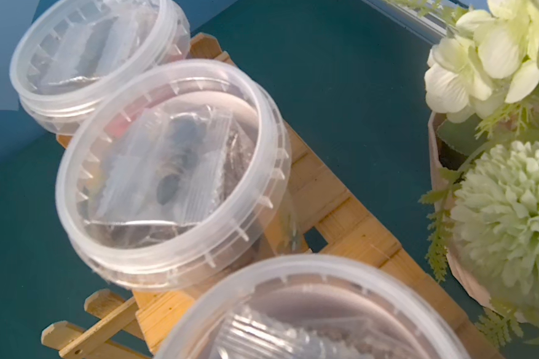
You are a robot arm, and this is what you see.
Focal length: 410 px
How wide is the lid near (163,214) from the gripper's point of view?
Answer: approx. 65 millimetres
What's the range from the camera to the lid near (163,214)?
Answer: approx. 114 millimetres
